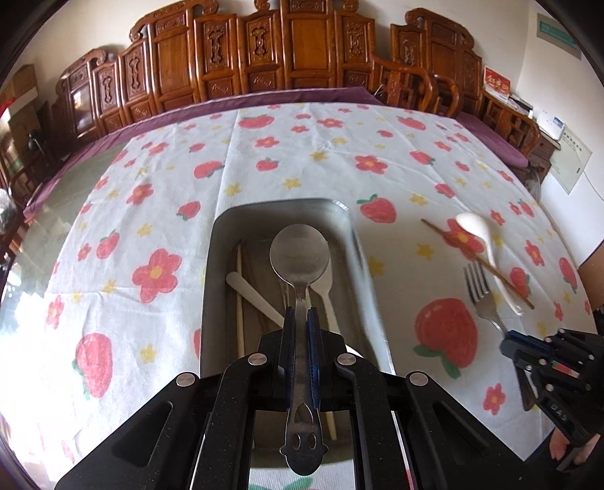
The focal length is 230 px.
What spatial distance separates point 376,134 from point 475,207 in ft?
0.80

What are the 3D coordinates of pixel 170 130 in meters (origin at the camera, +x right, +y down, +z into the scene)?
(-0.337, -0.325, 0.463)

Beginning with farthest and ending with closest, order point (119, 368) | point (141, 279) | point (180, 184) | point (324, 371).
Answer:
point (180, 184), point (141, 279), point (119, 368), point (324, 371)

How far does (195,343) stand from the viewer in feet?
0.61

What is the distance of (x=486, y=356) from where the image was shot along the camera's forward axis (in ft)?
0.55

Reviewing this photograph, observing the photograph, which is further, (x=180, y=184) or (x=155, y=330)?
(x=180, y=184)

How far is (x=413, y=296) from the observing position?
213mm

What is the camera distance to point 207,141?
39.8 cm

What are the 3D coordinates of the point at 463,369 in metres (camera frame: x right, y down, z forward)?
(0.157, 0.110, 0.165)

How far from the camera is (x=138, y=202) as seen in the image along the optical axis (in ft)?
0.99

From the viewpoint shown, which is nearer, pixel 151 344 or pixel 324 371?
pixel 324 371

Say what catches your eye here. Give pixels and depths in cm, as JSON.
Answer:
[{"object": "chopstick", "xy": [239, 297], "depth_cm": 20.8}, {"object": "metal spoon", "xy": [300, 256], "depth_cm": 15.2}, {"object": "open metal utensil box", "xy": [222, 241], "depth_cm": 20.8}]

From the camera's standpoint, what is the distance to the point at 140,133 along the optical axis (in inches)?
30.08

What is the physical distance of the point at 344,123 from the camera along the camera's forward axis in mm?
436

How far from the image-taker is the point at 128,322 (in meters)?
0.19

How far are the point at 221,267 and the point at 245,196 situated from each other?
129 mm

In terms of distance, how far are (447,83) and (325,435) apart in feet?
3.40

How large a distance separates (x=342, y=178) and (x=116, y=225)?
355 mm
